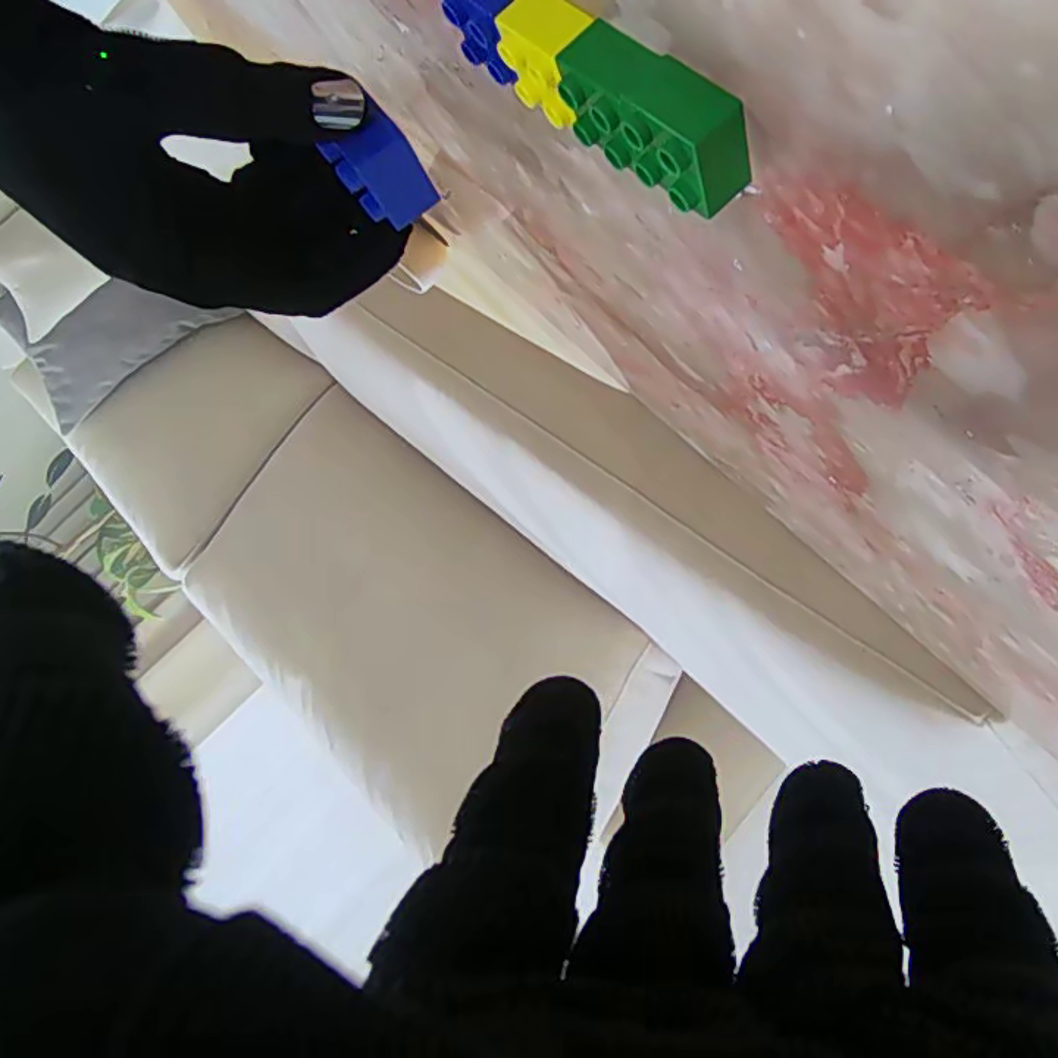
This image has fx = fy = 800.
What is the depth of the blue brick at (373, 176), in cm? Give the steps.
Real size ≈ 2.5 cm
Edge pixels: (352, 193), (411, 147)
Size in the image = √((411 − 352)² + (193 − 147)²) = 75 px
Distance from the camera = focal length × real size ÷ size in the image = 800 × 2.5 ÷ 75 = 26.7 cm
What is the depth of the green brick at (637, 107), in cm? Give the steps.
Real size ≈ 6.8 cm
Edge pixels: (558, 56), (749, 180)
Size in the image = √((749 − 558)² + (180 − 56)²) = 228 px
Distance from the camera = focal length × real size ÷ size in the image = 800 × 6.8 ÷ 228 = 23.9 cm
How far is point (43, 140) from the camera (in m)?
0.23
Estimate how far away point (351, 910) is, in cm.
56.6
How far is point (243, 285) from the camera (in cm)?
28.4
